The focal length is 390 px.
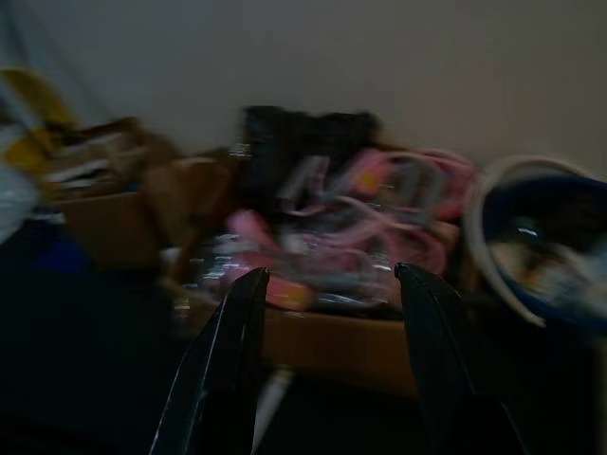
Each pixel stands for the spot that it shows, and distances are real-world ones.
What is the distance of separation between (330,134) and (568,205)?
0.43m

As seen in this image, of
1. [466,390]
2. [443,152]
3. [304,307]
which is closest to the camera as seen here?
[466,390]

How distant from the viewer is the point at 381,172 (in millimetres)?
628

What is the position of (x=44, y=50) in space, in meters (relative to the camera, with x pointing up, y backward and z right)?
(0.480, -1.075, -0.722)

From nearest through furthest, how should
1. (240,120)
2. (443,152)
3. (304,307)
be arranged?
(304,307) < (443,152) < (240,120)

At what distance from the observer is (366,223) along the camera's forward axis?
2.002 feet

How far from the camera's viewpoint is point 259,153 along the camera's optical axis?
30.08 inches

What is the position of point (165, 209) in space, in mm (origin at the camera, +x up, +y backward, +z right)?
(33, -964, -345)

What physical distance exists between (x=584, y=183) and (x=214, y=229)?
0.66 m

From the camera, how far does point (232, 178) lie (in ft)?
2.70

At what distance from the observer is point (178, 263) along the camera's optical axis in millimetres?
692

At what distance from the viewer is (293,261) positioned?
2.077ft

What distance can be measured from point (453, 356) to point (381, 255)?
0.52m

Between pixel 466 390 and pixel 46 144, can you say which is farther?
pixel 46 144

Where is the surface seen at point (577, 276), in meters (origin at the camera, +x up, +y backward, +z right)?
(-0.081, -0.586, 0.416)

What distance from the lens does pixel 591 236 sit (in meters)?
0.62

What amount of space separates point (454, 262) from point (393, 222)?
11.5 centimetres

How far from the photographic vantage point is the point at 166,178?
92.5 cm

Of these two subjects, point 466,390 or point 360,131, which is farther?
point 360,131

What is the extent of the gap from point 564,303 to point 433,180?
0.27 m

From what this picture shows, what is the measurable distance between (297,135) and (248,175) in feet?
0.44

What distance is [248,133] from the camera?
795mm
